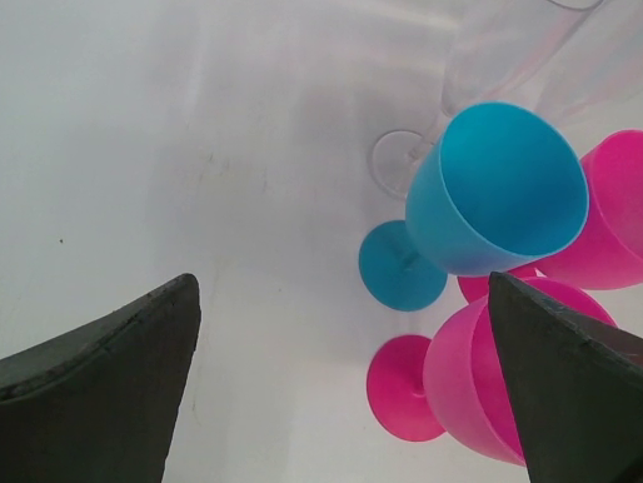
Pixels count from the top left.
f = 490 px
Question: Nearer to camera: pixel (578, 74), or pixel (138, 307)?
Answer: Pixel (138, 307)

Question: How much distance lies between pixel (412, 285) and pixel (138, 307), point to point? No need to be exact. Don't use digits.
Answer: Twenty-nine centimetres

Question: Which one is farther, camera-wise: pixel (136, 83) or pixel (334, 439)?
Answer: Pixel (136, 83)

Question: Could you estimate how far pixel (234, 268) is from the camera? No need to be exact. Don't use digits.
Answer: Thirty-six centimetres

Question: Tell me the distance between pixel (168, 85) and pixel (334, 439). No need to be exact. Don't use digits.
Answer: Thirty centimetres

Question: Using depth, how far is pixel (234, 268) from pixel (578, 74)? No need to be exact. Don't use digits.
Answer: Twenty-six centimetres

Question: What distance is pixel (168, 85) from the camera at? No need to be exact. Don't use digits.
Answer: Forty centimetres

